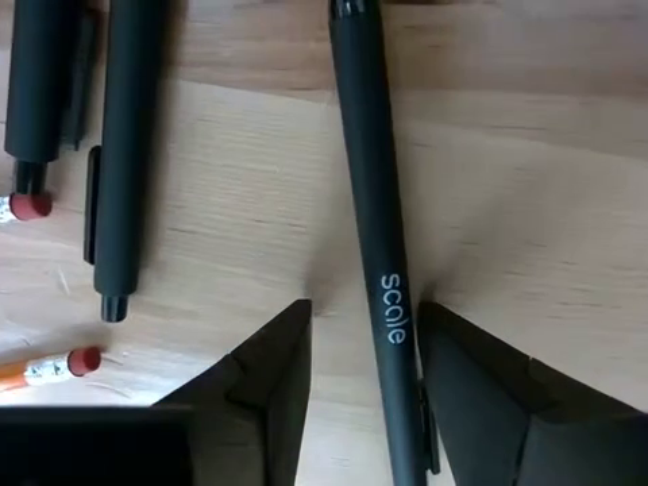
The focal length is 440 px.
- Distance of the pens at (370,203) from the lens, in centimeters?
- Roughly 9.7 centimeters.
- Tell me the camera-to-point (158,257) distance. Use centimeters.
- 11.0 centimeters from the camera.
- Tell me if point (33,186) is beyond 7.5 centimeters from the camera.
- yes
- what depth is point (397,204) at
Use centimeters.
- 9.9 centimeters, roughly.
